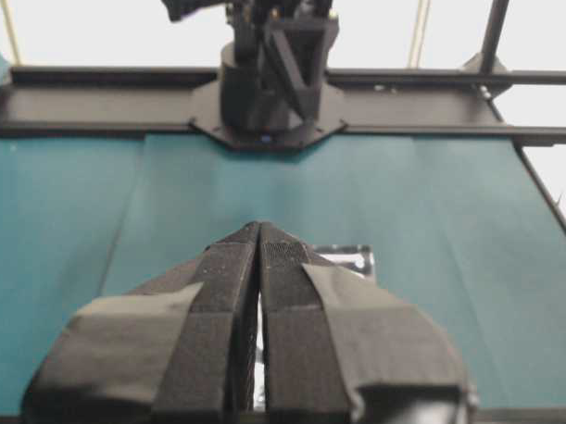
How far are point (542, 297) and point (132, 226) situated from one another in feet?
1.23

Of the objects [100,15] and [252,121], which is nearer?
[252,121]

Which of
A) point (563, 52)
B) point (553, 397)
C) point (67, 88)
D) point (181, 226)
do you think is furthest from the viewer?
point (563, 52)

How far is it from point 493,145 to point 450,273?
24.9 cm

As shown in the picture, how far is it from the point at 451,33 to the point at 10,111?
97.7 centimetres

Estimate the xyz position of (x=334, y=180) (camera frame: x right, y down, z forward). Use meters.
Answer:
(0.056, -0.033, 0.635)

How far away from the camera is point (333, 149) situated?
68.5 cm

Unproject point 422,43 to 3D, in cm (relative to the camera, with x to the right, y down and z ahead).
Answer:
(31.8, -38.2, 134.2)

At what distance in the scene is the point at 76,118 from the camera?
0.74 metres

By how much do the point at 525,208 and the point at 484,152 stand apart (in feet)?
0.36

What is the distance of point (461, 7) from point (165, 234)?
40.03 inches

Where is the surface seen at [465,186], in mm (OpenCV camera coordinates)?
(195, -27, 634)

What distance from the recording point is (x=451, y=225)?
580 millimetres

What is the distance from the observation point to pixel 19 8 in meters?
1.25

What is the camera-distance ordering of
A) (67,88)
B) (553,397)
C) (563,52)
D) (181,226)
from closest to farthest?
(553,397), (181,226), (67,88), (563,52)

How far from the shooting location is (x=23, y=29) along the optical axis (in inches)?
50.40

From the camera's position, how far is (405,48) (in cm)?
134.6

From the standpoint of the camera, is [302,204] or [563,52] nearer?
[302,204]

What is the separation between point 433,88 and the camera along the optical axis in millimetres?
828

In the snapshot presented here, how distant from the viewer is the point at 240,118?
686 millimetres

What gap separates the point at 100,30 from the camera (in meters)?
1.29

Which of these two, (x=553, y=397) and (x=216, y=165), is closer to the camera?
(x=553, y=397)

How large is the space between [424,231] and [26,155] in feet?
1.50
